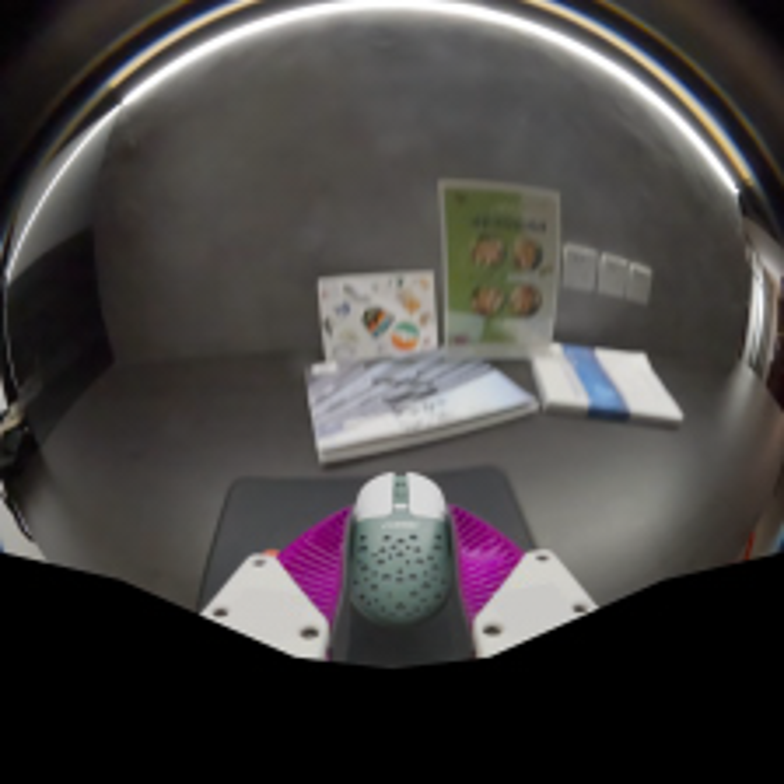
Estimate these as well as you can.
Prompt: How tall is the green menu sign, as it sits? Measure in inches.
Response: 12.3 in

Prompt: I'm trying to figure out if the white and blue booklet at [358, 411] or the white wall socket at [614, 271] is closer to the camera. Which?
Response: the white and blue booklet

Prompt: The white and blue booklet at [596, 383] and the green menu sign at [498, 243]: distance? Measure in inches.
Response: 11.3 in

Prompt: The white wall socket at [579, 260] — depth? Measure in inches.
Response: 20.0 in

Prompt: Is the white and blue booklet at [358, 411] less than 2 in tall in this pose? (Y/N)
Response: Y

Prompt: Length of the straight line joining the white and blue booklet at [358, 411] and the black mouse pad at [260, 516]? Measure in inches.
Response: 7.4 in

